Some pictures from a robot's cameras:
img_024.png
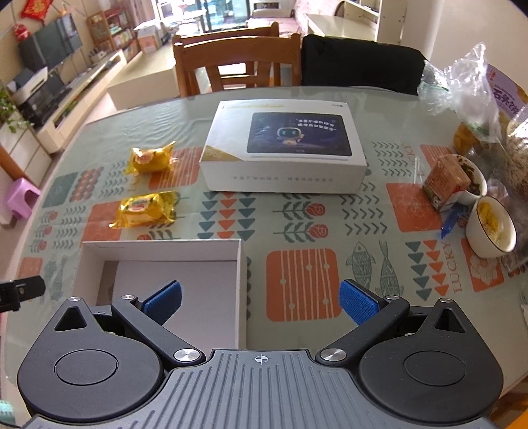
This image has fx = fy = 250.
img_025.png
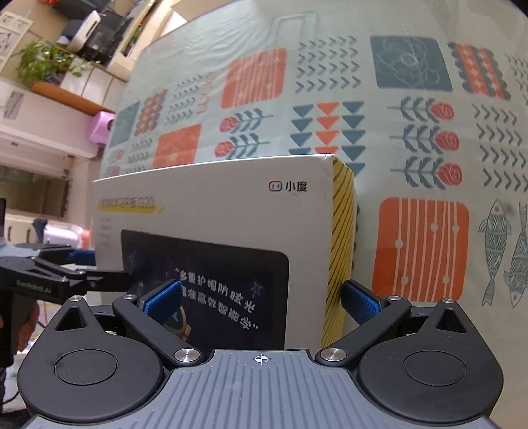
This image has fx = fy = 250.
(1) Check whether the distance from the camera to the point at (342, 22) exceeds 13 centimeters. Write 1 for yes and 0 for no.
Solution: 1
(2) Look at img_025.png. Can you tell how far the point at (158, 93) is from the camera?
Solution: 43.0 centimeters
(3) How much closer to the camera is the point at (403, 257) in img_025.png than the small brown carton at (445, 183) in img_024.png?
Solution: 10.9 centimeters
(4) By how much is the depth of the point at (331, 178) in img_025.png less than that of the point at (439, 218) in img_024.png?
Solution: 26.3 centimeters
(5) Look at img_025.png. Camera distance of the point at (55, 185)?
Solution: 258.0 centimeters
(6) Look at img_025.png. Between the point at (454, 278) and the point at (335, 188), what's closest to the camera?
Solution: the point at (335, 188)
